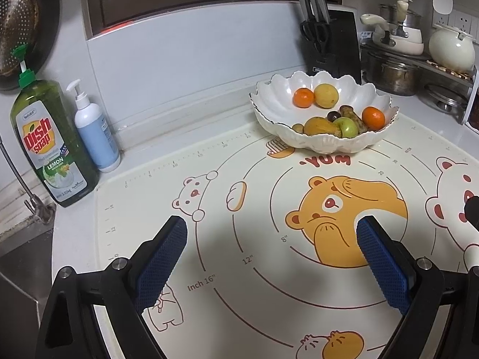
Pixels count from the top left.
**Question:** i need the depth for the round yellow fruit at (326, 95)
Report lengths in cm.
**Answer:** 45.9

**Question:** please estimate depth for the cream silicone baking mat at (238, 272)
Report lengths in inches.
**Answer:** 8.6

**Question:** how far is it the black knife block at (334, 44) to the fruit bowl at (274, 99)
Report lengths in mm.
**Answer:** 199

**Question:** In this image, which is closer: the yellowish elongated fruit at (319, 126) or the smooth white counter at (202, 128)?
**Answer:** yellowish elongated fruit

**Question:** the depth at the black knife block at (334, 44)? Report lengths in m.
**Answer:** 0.467

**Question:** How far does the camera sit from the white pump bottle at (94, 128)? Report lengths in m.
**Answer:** 0.297

